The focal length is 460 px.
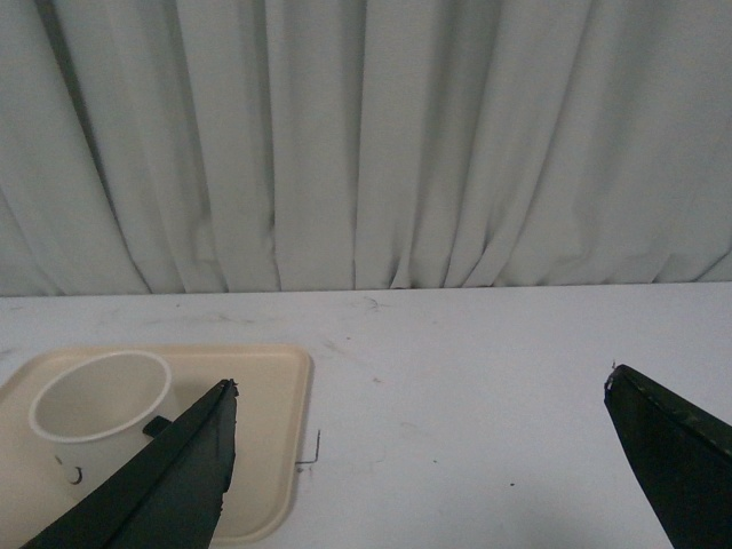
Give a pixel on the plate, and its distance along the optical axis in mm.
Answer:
(269,439), 409 mm

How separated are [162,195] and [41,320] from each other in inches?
9.59

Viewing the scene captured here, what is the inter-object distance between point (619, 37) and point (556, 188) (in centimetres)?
16.4

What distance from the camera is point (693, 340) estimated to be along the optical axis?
0.535 metres

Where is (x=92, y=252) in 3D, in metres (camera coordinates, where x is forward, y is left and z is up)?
(0.570, 0.346, 0.035)

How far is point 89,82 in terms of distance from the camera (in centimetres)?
45.8

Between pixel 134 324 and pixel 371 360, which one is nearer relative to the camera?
pixel 371 360

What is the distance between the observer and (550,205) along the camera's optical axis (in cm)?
55.7

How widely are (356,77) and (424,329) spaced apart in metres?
0.295

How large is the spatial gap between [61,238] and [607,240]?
693mm

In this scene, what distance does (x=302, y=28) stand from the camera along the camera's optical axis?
1.387 feet

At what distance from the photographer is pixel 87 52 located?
0.441 meters

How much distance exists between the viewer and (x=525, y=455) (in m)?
0.397

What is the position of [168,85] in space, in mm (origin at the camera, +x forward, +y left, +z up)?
(453, 198, 195)

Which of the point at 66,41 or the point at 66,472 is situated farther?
the point at 66,41

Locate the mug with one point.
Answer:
(97, 415)

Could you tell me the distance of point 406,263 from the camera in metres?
0.597

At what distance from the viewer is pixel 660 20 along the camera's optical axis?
0.448 m
